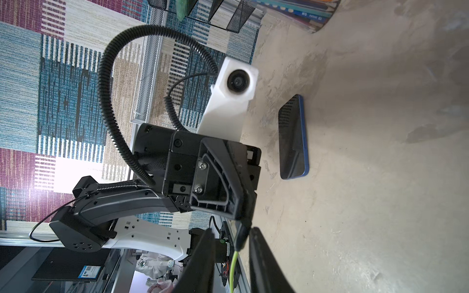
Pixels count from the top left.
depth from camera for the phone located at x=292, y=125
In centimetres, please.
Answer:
About 32.6 cm.
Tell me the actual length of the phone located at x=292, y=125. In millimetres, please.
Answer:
About 153 mm.
